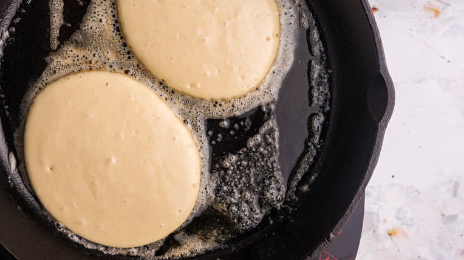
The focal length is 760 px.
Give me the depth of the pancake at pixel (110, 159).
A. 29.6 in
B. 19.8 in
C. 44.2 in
B
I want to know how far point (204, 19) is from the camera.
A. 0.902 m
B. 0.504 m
B
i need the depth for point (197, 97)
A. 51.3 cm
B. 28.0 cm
A
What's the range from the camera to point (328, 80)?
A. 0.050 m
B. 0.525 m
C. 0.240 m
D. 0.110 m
B
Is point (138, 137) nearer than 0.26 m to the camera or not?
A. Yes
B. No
B
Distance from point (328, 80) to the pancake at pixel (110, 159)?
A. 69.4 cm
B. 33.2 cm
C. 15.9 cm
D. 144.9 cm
C
